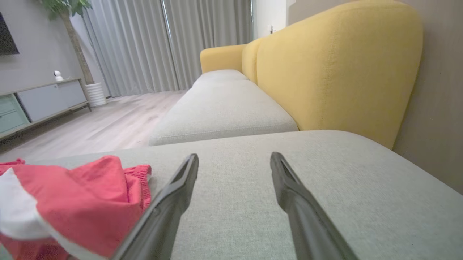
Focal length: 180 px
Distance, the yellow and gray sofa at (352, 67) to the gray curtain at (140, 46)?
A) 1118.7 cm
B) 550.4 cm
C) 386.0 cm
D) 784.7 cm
C
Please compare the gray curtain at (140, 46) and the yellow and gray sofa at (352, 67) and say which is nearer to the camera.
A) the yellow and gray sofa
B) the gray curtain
A
